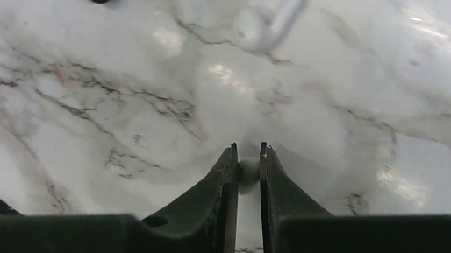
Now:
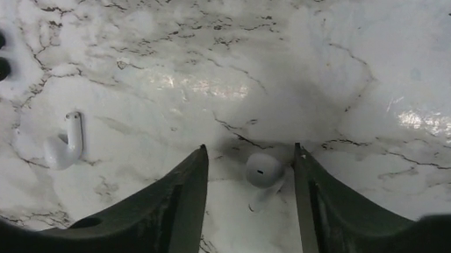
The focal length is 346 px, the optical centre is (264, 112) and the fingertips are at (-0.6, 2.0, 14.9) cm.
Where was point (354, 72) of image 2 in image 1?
out of view
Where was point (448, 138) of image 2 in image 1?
out of view
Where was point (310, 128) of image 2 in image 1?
out of view
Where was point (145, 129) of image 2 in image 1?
[377, 49]
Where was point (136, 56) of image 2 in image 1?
out of view
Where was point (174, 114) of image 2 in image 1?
[427, 46]
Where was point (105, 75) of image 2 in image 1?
out of view
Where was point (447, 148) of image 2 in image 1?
out of view
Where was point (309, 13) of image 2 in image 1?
out of view
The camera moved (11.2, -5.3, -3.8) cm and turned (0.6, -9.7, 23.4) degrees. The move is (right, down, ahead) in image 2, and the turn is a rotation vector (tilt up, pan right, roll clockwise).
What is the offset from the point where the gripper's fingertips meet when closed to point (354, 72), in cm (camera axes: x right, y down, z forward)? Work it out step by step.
In image 1: out of view, so can't triangulate
Depth ≈ 13.5 cm
Right of the camera = (x - centre x) × depth / focal length = (354 - 264) × 13.5 / 346 = 3.5 cm
Down from the camera = (y - centre y) × depth / focal length = (72 - 112) × 13.5 / 346 = -1.6 cm
From the fingertips = (right, down, depth) - fingertips = (3.5, -1.6, 13.5) - (-0.6, 2.0, 14.9) = (4.1, -3.6, -1.4) cm
Between the fingers? no
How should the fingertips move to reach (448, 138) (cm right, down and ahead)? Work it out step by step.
In image 1: out of view, so can't triangulate
Depth ≈ 13.5 cm
Right of the camera = (x - centre x) × depth / focal length = (448 - 264) × 13.5 / 346 = 7.2 cm
Down from the camera = (y - centre y) × depth / focal length = (138 - 112) × 13.5 / 346 = 1.0 cm
From the fingertips = (right, down, depth) - fingertips = (7.2, 1.0, 13.5) - (-0.6, 2.0, 14.9) = (7.8, -1.0, -1.4) cm
Between the fingers? no
